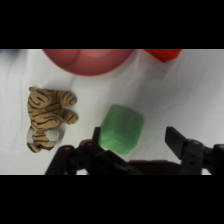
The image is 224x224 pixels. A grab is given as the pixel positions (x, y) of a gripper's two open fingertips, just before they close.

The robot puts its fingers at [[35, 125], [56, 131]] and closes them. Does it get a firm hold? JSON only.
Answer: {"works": false, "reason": "too_narrow"}

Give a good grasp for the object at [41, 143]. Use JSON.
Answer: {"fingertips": [[28, 120], [69, 127]]}

